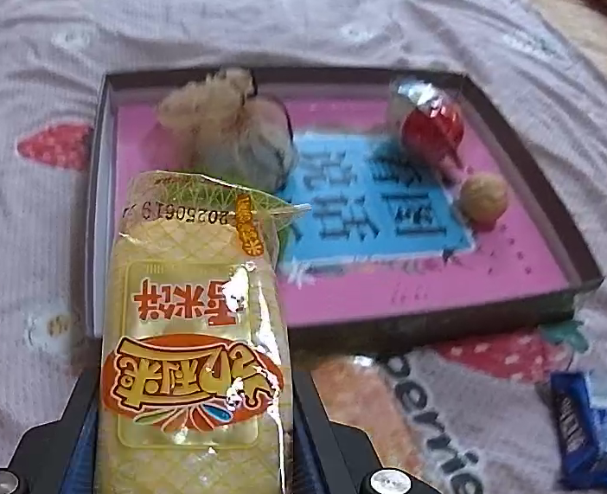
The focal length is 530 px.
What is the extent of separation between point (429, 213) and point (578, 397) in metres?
0.16

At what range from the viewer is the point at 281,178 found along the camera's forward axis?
1.120ft

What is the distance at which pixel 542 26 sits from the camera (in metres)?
0.63

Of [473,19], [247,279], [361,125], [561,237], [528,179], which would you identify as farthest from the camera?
[473,19]

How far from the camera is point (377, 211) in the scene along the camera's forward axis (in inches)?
13.70

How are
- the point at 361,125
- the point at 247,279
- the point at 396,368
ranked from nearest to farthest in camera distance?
the point at 247,279, the point at 396,368, the point at 361,125

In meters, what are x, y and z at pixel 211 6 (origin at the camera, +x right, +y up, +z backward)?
(-0.086, 0.245, -0.498)

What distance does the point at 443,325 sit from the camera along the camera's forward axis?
0.915 ft

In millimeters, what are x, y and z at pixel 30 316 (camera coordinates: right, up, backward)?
(-143, -38, -255)

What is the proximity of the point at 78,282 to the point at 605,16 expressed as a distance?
94.6 centimetres

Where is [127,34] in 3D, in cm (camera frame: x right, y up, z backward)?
(-15.6, 19.7, -44.4)

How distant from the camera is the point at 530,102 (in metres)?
0.48

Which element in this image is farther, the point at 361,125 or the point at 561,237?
the point at 361,125

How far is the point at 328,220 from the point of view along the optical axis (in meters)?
0.34

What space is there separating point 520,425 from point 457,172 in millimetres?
199

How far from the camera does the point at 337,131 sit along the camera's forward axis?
39.9 cm

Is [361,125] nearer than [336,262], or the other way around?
[336,262]

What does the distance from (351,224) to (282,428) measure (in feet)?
0.79

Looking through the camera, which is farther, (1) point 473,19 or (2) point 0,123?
(1) point 473,19

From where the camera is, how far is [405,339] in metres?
0.28

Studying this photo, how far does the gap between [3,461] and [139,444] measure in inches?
6.29

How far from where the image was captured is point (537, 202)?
36.5 cm

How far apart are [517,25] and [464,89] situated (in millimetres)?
261
